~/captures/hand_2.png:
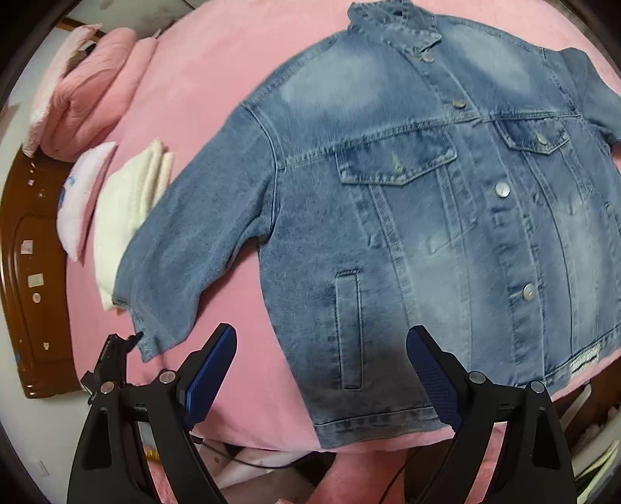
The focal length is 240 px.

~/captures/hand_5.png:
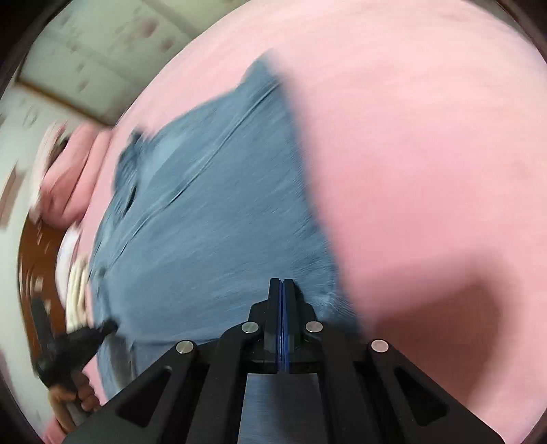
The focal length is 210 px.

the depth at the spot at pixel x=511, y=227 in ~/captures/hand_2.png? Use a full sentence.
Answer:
Measured from the camera, the spot at pixel x=511, y=227 in ~/captures/hand_2.png is 19 centimeters away.
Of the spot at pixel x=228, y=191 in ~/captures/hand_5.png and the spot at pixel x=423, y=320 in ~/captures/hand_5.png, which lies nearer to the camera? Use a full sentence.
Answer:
Checking the spot at pixel x=228, y=191 in ~/captures/hand_5.png against the spot at pixel x=423, y=320 in ~/captures/hand_5.png, the one with less depth is the spot at pixel x=423, y=320 in ~/captures/hand_5.png.
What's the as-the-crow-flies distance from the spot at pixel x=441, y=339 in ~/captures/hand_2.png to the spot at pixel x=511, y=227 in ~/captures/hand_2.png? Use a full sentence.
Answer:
As the crow flies, the spot at pixel x=441, y=339 in ~/captures/hand_2.png to the spot at pixel x=511, y=227 in ~/captures/hand_2.png is 15 centimeters.
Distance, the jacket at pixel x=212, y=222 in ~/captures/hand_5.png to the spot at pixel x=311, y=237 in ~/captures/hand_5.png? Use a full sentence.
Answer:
distance from the jacket at pixel x=212, y=222 in ~/captures/hand_5.png to the spot at pixel x=311, y=237 in ~/captures/hand_5.png is roughly 9 centimeters
